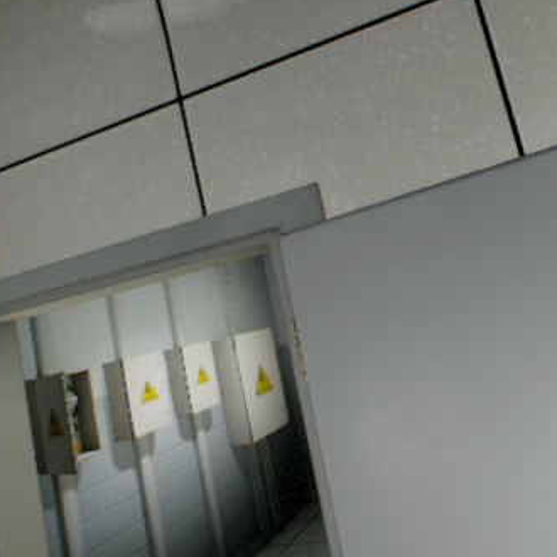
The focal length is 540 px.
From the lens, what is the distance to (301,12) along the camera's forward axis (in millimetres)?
1616

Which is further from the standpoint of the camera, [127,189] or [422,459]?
[127,189]

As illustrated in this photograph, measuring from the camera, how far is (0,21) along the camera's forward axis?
2.21 meters

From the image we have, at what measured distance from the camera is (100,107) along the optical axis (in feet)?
6.52

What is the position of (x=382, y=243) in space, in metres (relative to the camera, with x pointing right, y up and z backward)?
(0.27, 0.09, -1.35)

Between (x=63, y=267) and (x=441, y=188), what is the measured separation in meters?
1.38

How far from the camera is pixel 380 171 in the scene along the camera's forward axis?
1509mm

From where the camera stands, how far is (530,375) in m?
1.14

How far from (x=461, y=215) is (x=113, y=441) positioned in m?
3.15

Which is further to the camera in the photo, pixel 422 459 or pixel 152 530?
pixel 152 530

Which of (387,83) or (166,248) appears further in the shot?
(166,248)

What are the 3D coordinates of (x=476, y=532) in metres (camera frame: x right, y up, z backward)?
(0.47, -0.59, -1.24)

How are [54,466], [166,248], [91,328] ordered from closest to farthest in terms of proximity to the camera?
[166,248] → [54,466] → [91,328]

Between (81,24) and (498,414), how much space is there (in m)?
1.91

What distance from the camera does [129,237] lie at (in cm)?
193

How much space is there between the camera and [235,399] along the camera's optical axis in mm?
4743

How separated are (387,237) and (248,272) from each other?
4.35 m

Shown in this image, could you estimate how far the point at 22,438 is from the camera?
7.82ft

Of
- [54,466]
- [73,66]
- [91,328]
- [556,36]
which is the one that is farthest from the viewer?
[91,328]

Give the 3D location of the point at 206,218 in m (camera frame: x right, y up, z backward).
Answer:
(-0.21, 0.19, -1.75)

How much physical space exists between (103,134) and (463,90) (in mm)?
1250

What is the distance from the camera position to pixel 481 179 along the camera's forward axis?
118cm

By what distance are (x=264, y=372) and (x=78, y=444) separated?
6.16 feet
